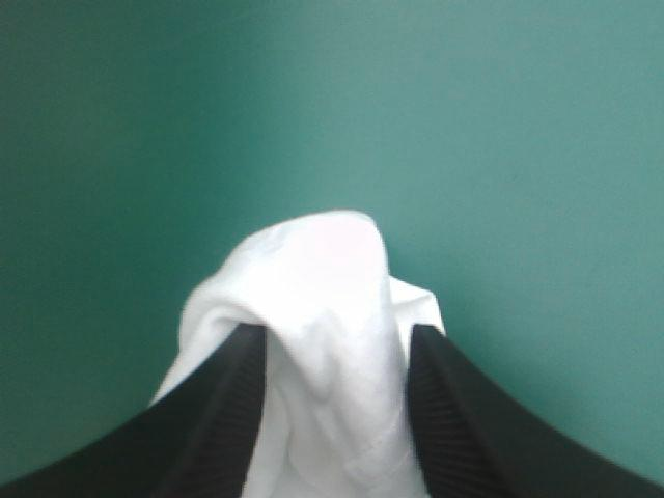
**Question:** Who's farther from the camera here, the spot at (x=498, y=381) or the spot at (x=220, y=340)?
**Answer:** the spot at (x=498, y=381)

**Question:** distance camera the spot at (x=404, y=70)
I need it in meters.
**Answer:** roughly 0.184 metres

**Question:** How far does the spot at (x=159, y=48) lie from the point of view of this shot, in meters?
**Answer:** roughly 0.203 metres

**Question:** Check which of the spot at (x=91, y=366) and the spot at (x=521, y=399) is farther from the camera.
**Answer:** the spot at (x=91, y=366)

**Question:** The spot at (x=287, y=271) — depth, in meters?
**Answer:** roughly 0.123 metres

